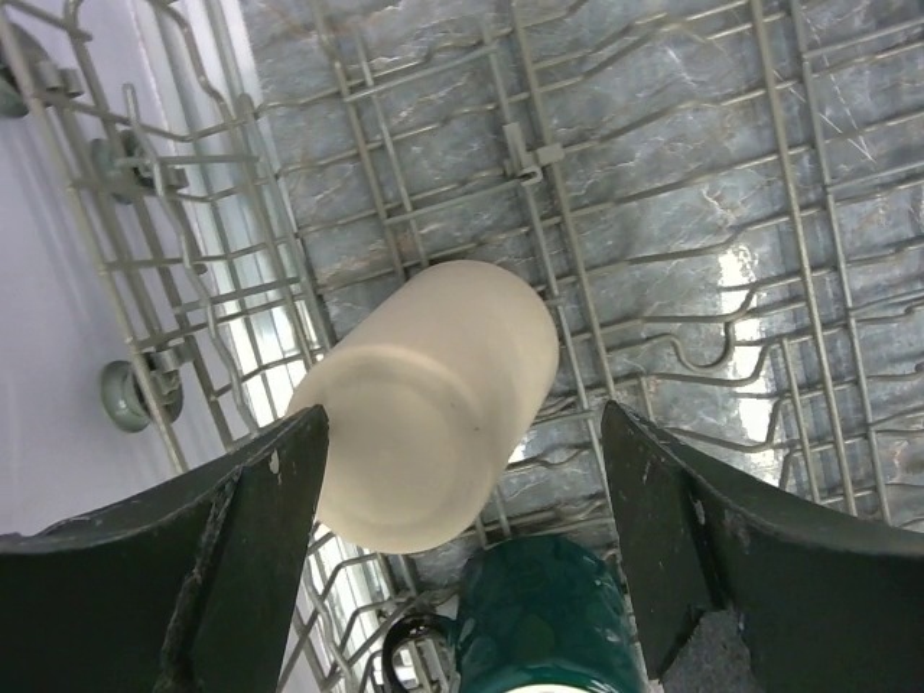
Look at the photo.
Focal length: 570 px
Aligning the TCP with the dish rack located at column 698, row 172 requires a shift to the right.
Along where the gripper points, the separation between its tips and the dish rack is 152 mm.
The TCP must translate sideways to align with the plain beige cup, by 8 mm to the left.
